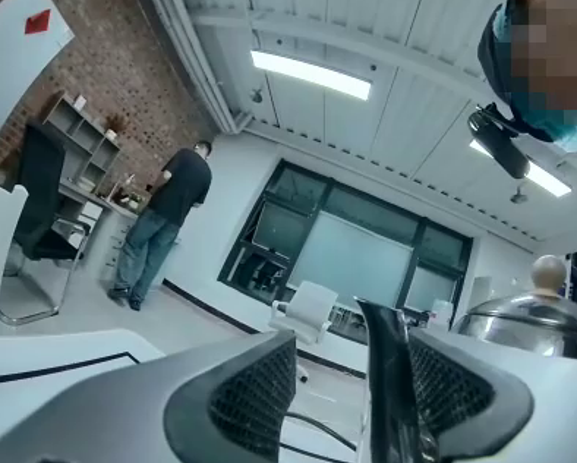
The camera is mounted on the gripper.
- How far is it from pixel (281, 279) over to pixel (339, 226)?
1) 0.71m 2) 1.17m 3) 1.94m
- 2
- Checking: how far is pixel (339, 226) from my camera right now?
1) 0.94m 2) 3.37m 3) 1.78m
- 2
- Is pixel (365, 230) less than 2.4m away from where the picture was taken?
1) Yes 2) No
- 2
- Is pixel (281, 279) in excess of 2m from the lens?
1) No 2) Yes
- 2
